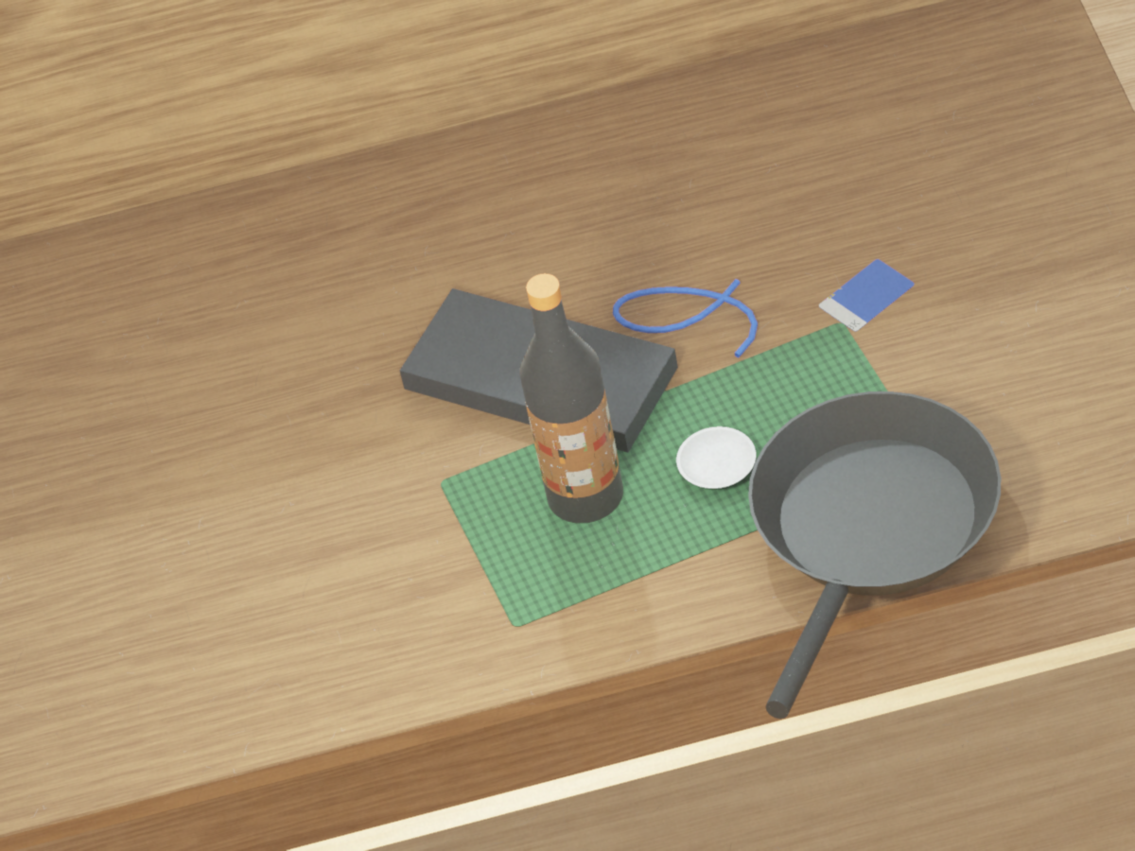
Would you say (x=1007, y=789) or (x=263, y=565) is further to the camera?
(x=263, y=565)

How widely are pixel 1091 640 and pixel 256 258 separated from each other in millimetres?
1128

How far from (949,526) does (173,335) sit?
85.3 centimetres

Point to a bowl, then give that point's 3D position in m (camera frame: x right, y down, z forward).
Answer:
(716, 457), at (0.146, 0.031, 3.520)

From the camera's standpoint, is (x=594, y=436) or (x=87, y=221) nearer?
(x=594, y=436)

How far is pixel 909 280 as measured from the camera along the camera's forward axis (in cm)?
364.3

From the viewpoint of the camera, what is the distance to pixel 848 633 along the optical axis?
162.07 inches

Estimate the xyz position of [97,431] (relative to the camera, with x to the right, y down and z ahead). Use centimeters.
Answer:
(-47.8, 0.6, 365.8)

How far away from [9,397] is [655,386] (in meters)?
0.677

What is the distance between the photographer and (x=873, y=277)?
11.982 ft

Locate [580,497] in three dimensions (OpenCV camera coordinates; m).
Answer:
(0.012, 0.070, 3.463)

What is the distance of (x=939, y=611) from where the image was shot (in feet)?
13.518

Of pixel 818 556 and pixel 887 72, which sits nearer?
pixel 818 556

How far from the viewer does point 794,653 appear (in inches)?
129.11

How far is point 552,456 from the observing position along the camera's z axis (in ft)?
11.229

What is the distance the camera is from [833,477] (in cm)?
348.3

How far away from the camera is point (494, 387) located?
11.753ft

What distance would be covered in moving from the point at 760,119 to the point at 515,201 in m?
0.278
